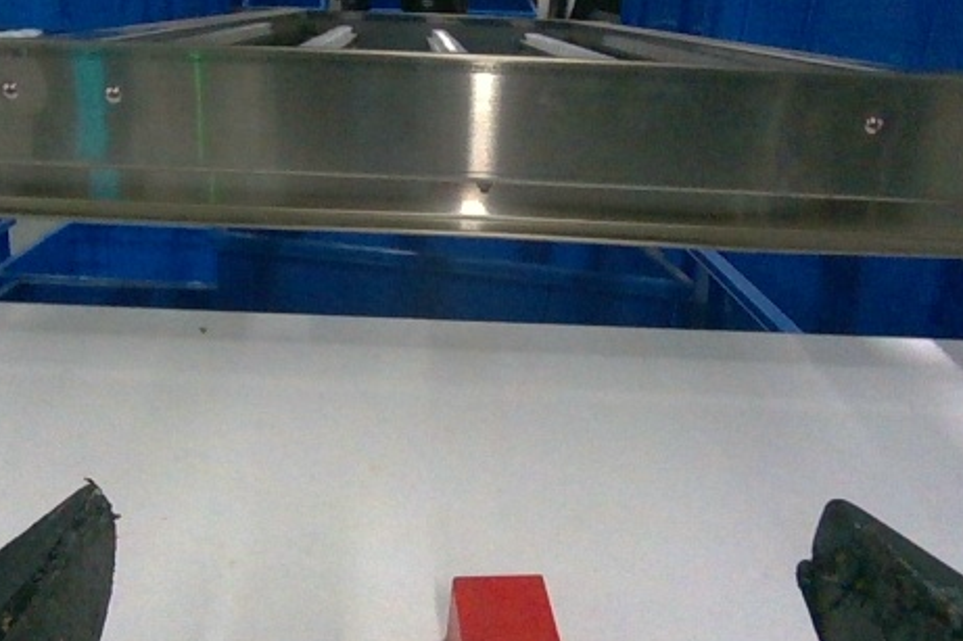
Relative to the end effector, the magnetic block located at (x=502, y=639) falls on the right.
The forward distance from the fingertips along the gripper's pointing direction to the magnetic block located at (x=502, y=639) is 12.5 centimeters.
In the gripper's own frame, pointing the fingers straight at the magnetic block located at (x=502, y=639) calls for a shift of 3.0 centimeters right and 17.3 centimeters down.
